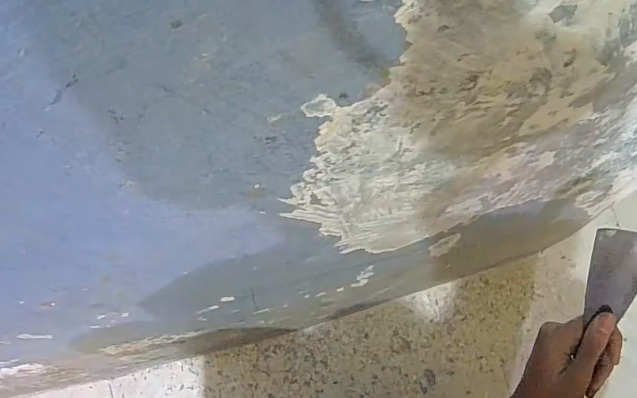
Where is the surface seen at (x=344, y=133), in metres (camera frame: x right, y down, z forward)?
(0.009, -0.025, 0.171)

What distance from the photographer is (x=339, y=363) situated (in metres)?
0.649

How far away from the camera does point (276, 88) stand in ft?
0.443

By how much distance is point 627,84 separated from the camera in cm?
18.1

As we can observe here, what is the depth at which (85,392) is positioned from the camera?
654 mm

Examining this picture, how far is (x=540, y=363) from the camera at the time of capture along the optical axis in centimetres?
32.1

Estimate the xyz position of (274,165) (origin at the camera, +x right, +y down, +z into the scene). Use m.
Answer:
(-0.017, -0.013, 0.180)

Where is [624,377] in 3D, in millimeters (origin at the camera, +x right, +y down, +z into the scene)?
(528, 293, 619)

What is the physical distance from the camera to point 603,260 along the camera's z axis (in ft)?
0.909

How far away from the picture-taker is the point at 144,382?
2.154 ft

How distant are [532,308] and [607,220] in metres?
0.239

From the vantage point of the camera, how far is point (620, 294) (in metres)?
0.282

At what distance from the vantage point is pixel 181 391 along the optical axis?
645mm
